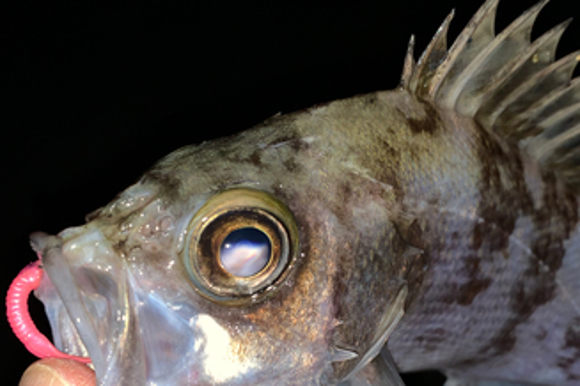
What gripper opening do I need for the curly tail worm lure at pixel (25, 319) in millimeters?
The curly tail worm lure at pixel (25, 319): about 3 millimeters.
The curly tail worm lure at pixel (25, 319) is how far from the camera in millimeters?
About 134 millimeters.
